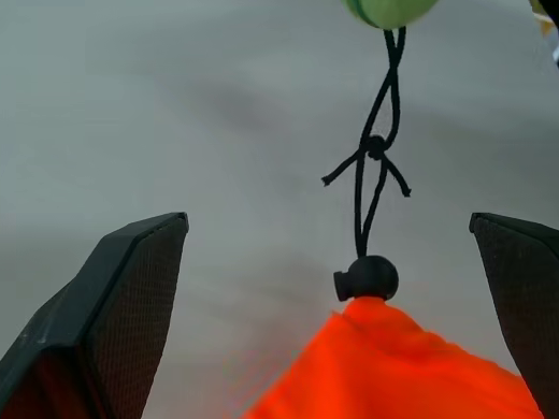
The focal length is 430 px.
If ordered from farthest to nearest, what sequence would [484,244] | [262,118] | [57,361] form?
[262,118], [484,244], [57,361]

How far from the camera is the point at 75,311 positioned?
0.063 meters

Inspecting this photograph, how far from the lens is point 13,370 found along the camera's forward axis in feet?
0.184

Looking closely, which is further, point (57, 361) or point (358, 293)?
point (358, 293)

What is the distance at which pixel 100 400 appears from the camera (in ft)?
0.209

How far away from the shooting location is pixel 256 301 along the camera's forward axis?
14.9 cm

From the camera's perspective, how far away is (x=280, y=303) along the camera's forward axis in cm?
15.0

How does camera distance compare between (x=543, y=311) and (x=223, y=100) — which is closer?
(x=543, y=311)

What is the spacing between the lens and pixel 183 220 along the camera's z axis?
10.4 cm

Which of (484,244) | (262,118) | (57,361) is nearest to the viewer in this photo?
(57,361)

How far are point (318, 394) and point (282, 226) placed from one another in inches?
2.51

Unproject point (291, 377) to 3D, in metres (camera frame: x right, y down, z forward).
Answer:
(0.004, 0.054, 0.138)

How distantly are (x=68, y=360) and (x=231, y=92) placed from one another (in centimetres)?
16.9

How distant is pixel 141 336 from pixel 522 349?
7.2 cm

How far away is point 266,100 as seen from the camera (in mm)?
210

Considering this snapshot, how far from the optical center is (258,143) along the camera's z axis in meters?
0.193

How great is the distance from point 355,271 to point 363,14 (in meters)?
0.074

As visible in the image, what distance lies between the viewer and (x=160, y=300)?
0.285 ft

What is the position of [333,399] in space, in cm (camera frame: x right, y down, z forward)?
(1.7, 6.0, 13.5)

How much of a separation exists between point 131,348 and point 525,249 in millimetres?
75

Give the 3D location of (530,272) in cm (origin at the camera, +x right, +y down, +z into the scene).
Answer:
(4.8, 1.2, 7.9)

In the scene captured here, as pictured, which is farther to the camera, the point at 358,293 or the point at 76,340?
the point at 358,293

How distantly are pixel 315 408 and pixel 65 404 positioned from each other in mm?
91
